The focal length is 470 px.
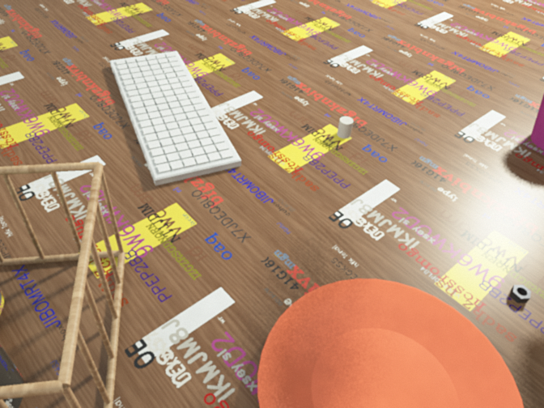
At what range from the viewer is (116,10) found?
107.0 cm

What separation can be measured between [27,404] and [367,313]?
0.355m

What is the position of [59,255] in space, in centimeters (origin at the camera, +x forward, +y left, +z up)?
(55.7, 25.4, -6.1)

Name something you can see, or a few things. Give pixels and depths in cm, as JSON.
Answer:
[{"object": "keyboard", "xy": [172, 118], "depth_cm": 75.5}, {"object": "nut", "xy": [518, 296], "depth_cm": 55.5}, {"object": "cap", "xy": [345, 127], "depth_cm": 75.7}]

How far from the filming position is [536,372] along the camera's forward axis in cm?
49.8

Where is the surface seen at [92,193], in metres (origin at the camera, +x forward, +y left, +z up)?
(0.438, 0.168, 0.010)

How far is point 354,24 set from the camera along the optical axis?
1.089 meters

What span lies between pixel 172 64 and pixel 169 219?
0.386 m

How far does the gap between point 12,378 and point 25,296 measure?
0.409 feet

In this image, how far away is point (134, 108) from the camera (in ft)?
2.521

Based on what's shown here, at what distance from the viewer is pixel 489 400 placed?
46.0 centimetres

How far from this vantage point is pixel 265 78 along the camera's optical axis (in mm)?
895

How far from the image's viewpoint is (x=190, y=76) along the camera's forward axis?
33.74 inches

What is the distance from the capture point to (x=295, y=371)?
47.2 cm

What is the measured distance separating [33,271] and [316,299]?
332 millimetres
